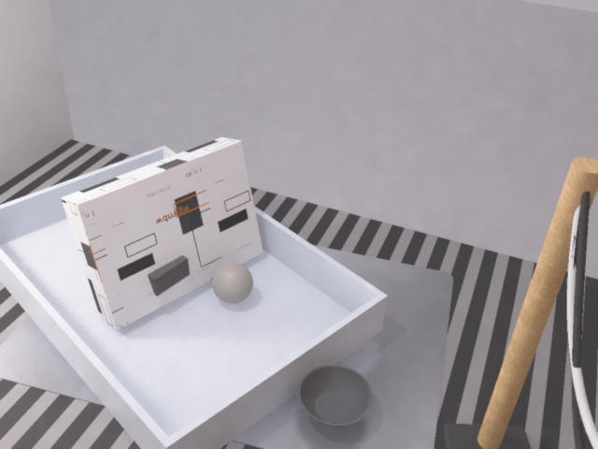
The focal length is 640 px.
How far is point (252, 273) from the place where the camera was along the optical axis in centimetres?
111.1

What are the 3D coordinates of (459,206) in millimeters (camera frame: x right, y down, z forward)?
(622, -71, 2476)

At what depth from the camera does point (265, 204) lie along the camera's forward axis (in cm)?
129.3

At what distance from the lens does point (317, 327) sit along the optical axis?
1011 mm

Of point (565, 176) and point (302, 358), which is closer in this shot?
point (302, 358)

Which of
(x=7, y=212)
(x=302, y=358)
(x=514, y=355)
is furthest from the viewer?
(x=7, y=212)

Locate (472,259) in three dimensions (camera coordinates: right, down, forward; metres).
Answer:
(0.320, 0.065, 1.178)

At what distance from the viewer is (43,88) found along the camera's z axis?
134.8 cm

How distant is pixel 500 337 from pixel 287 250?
14.91 inches

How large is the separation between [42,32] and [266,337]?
803 millimetres

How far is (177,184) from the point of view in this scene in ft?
3.234

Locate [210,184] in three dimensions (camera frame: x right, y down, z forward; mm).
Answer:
(-142, -64, 1027)

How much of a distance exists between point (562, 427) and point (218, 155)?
647mm

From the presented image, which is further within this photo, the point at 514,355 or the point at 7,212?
the point at 7,212

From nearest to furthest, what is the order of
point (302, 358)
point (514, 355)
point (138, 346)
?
point (514, 355) < point (302, 358) < point (138, 346)

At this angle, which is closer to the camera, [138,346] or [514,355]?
[514,355]

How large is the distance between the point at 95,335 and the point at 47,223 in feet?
1.038

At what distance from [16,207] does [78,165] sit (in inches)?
10.71

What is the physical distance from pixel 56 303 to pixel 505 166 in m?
2.168

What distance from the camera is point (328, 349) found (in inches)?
36.10

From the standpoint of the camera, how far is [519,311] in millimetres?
1071

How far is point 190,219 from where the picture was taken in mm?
1014

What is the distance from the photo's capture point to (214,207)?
1.042 m
